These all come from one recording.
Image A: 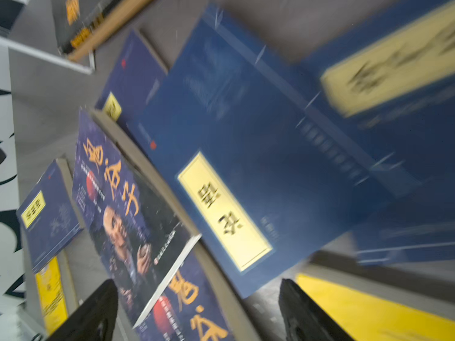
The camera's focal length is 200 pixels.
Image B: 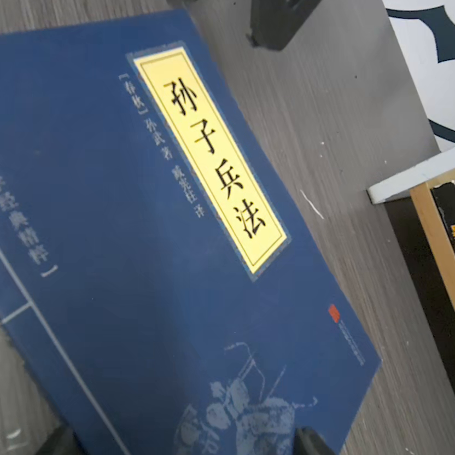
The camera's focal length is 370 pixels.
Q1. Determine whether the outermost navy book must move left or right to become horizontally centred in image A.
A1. right

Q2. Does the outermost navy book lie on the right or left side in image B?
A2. left

